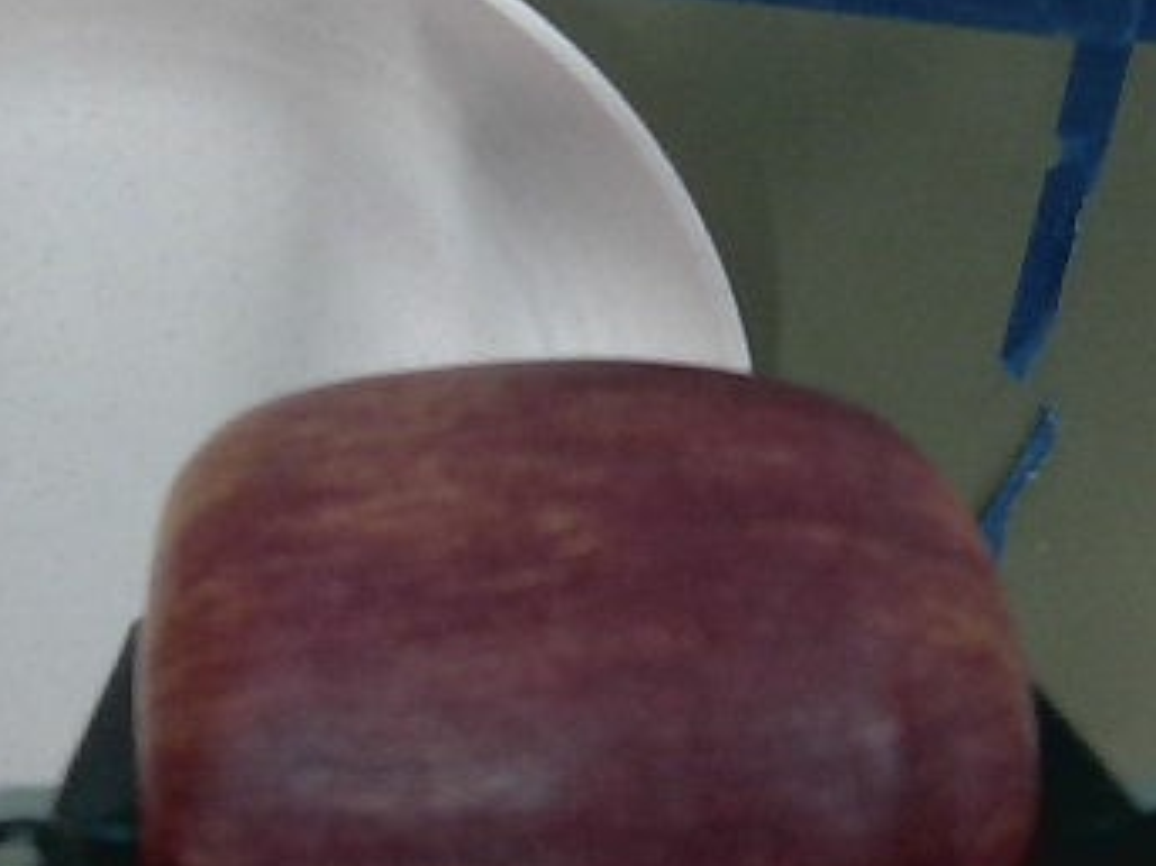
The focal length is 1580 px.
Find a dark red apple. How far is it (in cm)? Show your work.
Pixel: (591, 722)
Edge pixels: (139, 744), (1032, 744)
Apparent span = 1032 - 139 = 893 px
True span ~ 6.6 cm
Distance = focal length * true span / apparent span = 1580 * 6.6 / 893 = 11.7 cm
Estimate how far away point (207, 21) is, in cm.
23.0
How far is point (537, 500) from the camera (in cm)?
12.3
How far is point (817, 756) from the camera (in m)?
0.112
